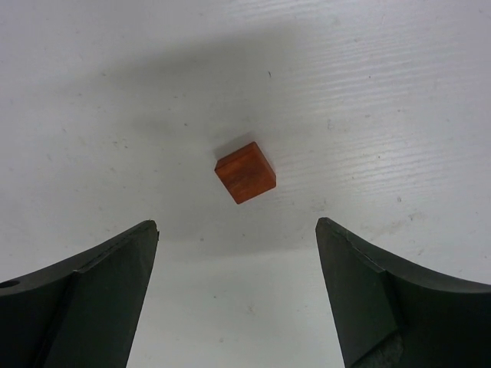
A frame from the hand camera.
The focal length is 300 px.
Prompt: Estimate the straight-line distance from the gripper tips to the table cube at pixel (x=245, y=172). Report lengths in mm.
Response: 49

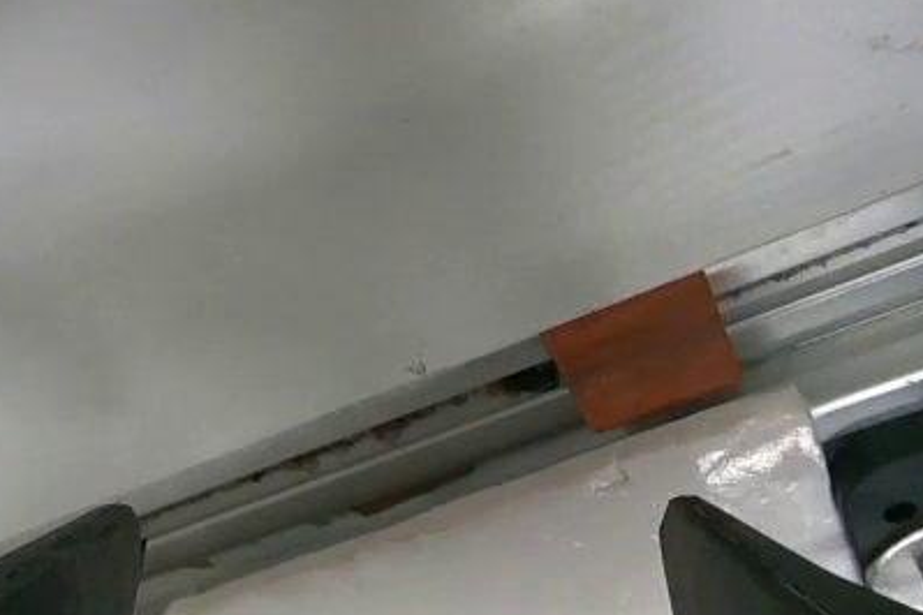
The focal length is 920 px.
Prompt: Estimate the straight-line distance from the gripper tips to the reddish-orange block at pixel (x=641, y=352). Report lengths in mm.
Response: 53

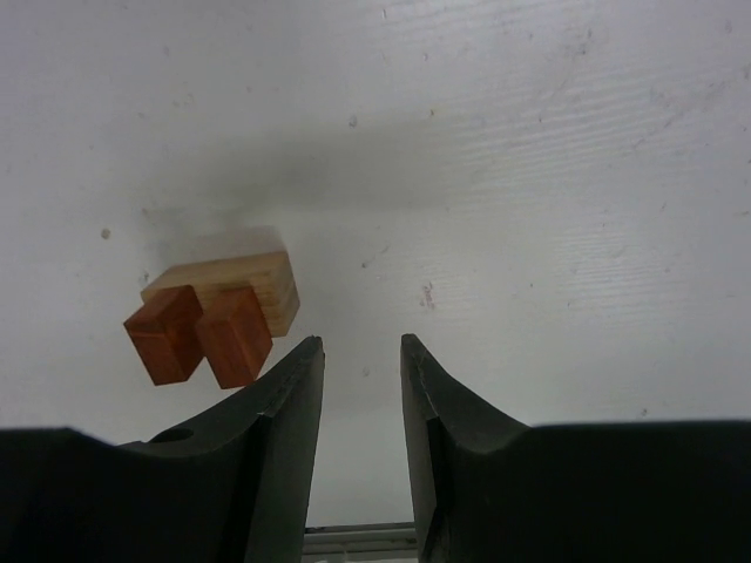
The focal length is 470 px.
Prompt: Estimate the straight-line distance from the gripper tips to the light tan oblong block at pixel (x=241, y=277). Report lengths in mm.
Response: 73

